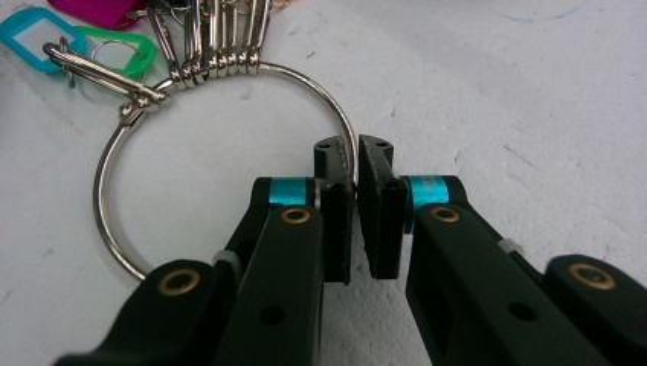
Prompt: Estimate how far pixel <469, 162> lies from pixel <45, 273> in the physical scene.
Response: approx. 14.0 centimetres

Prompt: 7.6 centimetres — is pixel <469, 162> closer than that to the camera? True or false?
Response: false

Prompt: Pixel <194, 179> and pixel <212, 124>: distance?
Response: approx. 2.2 centimetres

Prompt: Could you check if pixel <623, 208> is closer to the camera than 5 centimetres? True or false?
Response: false

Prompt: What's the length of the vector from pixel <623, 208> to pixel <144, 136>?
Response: approx. 16.8 centimetres

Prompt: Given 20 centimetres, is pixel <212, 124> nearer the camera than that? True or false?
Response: true

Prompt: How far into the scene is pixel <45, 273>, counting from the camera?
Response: approx. 9.7 centimetres

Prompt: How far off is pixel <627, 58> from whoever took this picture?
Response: approx. 14.2 centimetres

